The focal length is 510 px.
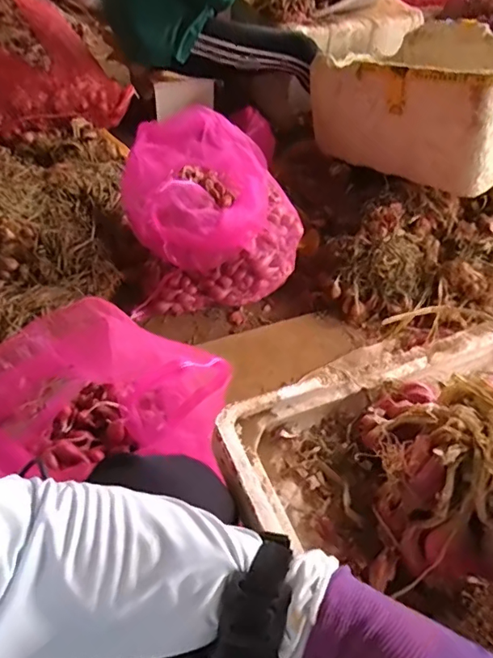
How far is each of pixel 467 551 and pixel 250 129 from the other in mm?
1215

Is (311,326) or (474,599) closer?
(474,599)

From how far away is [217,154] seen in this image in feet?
3.44

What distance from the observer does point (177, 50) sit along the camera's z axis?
1.37 meters

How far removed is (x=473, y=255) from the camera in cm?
116.6

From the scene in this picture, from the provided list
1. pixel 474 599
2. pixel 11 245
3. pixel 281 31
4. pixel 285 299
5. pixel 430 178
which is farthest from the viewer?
pixel 281 31

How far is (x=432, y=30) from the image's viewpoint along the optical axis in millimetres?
1499

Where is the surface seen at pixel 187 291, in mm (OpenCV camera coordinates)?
(-124, -80, 1076)

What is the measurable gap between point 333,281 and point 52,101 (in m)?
0.85

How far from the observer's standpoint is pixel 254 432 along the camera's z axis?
0.46 m

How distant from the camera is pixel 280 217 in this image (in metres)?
1.07

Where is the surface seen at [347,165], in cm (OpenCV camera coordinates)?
(29.6, -48.1, 149.0)

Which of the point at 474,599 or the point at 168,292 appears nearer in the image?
the point at 474,599

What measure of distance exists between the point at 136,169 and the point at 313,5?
0.95m

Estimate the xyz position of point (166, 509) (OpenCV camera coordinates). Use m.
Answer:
(-0.049, 0.110, 0.308)

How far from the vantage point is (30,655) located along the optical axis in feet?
0.98

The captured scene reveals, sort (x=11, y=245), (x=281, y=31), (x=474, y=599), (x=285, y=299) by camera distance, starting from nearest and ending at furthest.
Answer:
(x=474, y=599), (x=11, y=245), (x=285, y=299), (x=281, y=31)

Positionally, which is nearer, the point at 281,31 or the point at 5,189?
the point at 5,189

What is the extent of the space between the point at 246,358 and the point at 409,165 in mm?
746

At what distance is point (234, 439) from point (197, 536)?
151mm

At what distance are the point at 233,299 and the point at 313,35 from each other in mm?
983

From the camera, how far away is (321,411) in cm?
49.8

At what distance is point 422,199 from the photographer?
1293 mm
